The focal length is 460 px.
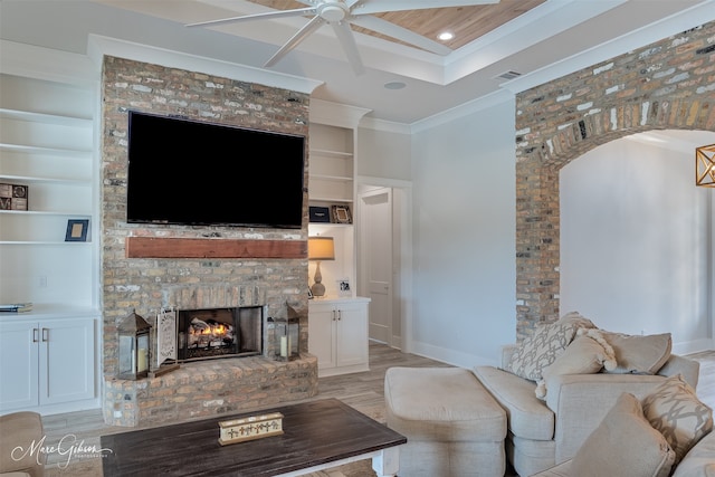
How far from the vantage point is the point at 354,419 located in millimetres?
2422

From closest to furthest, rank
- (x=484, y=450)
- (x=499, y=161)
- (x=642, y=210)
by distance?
1. (x=484, y=450)
2. (x=499, y=161)
3. (x=642, y=210)

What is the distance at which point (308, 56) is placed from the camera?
13.5ft

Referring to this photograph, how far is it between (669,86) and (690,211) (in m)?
4.01

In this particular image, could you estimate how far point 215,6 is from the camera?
3590mm

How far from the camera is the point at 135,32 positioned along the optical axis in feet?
12.1

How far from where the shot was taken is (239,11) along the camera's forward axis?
366 cm

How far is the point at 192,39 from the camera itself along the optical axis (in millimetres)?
3797

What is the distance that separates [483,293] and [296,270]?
2126 mm

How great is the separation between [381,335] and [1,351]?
4686 millimetres

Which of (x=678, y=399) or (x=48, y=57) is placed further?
(x=48, y=57)

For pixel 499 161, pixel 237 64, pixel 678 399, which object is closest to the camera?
pixel 678 399

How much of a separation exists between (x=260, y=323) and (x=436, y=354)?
2.45m

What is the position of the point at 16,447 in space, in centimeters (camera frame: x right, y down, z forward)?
(-146, 89, 199)

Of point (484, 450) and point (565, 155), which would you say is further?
point (565, 155)

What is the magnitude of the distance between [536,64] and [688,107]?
4.37 feet

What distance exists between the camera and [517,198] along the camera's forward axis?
4.80 m

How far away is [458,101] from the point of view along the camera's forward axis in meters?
5.33

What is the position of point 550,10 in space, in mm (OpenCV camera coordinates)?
(1549, -1832, 3727)

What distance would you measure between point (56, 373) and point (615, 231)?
5.99 m

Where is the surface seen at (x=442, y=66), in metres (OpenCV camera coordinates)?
(0.88, -1.77, 4.76)

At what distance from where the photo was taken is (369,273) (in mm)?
7336

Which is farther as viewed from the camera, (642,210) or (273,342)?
(642,210)
